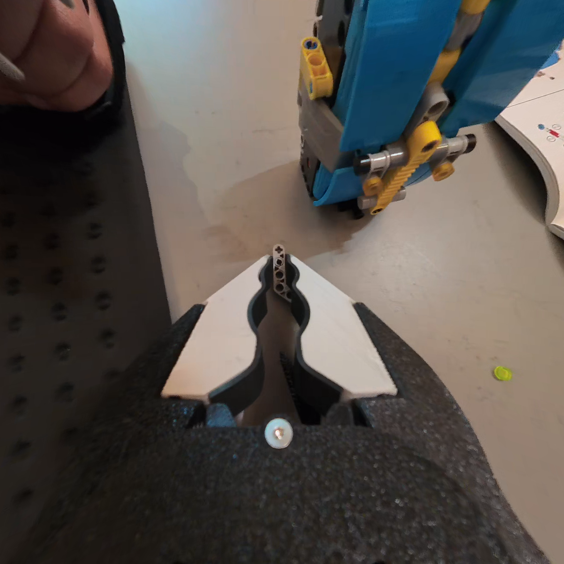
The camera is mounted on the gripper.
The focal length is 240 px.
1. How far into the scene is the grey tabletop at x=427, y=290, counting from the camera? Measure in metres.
0.155 m.
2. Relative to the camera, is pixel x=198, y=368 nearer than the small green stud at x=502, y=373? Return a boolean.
True
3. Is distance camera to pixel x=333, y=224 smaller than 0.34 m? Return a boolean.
True
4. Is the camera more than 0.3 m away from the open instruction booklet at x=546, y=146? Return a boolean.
False
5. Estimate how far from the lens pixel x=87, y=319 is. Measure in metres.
0.130 m.
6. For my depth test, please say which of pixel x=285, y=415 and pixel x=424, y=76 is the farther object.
Pixel x=285, y=415.
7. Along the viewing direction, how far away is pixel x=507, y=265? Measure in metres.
0.158 m.
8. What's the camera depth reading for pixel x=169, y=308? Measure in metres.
0.147 m.
